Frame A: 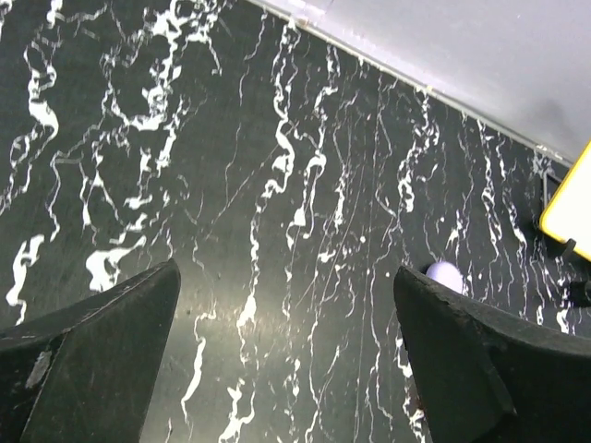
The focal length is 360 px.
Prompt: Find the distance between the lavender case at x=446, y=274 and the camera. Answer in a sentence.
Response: That's 41.9 cm.

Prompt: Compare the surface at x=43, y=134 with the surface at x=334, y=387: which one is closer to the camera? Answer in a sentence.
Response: It looks like the surface at x=43, y=134 is nearer.

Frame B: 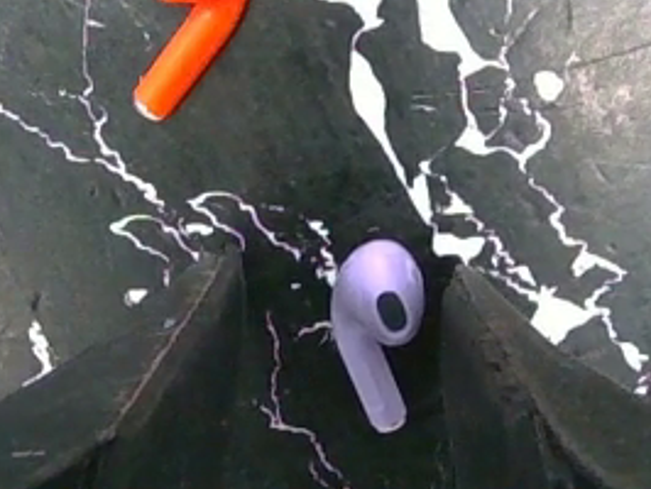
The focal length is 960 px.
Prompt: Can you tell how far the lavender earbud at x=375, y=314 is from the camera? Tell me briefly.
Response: Roughly 14.5 cm from the viewpoint.

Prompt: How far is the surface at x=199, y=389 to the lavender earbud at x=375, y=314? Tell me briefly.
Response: roughly 3.9 cm

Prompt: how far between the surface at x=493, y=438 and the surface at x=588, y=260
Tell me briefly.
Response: Approximately 6.1 cm.

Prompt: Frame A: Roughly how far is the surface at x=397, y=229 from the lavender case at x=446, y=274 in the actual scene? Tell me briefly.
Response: Approximately 7.6 cm.

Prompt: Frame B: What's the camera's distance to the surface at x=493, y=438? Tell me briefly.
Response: Roughly 9.7 cm from the viewpoint.

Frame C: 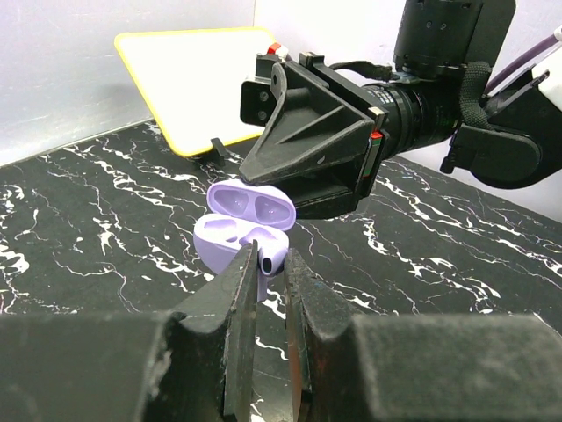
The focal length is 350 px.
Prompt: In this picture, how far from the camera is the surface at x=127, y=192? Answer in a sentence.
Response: The surface at x=127, y=192 sits about 43.8 cm away.

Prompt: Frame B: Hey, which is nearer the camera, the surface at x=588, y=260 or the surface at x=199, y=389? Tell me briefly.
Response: The surface at x=199, y=389, I think.

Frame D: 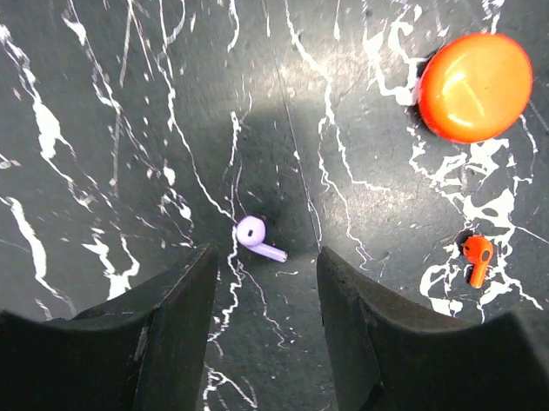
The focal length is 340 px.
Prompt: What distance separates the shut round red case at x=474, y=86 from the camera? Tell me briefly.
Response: About 15.3 cm.

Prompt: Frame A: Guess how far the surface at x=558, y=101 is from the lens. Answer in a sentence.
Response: The surface at x=558, y=101 sits about 55.4 cm away.

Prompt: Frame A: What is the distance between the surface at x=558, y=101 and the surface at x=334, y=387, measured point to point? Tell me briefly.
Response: Estimated: 55.1 cm.

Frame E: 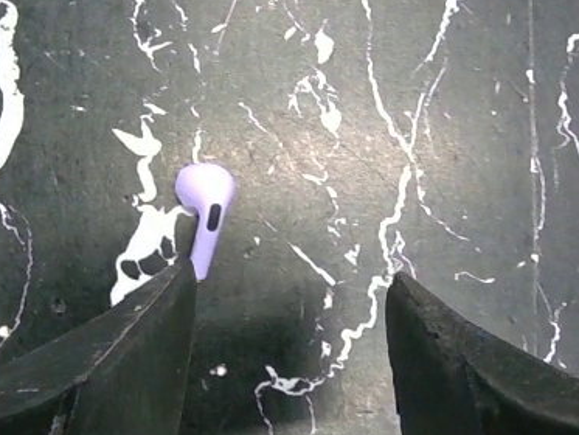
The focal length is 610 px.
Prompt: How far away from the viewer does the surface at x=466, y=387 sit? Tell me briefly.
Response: Approximately 8.5 cm.

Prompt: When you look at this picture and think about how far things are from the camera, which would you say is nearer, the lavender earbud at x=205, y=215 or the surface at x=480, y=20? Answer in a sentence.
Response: The lavender earbud at x=205, y=215 is closest.

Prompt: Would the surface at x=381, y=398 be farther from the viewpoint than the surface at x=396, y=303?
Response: Yes.

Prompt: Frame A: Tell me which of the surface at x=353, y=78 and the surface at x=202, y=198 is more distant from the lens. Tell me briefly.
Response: Farther: the surface at x=353, y=78

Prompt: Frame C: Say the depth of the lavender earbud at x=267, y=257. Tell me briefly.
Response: Roughly 14.2 cm from the viewpoint.

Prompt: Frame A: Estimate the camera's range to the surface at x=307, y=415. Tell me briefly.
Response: Around 32.5 cm.

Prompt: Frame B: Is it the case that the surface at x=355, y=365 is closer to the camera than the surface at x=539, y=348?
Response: No.

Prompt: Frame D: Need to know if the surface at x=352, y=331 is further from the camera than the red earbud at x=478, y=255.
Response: No.

